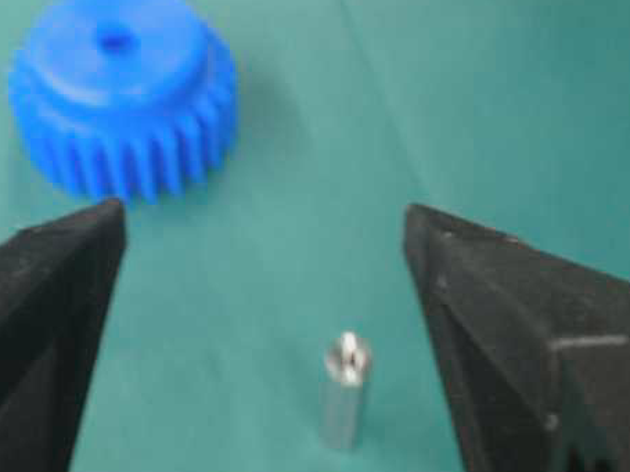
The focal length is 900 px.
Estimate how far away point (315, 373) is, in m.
0.28
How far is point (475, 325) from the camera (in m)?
0.12
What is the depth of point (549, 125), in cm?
34.2
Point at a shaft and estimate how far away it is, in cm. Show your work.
Pixel: (344, 392)
Opposite edges: (325, 386), (363, 394)
Size in the image = √((363 - 325)² + (394 - 386)²) = 39 px
Physical size ≈ 1.0 cm
Distance from the camera = focal length × physical size / size in the image = 900 × 1.0 / 39 = 23.1 cm
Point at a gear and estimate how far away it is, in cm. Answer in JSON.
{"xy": [123, 90], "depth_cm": 29.4}
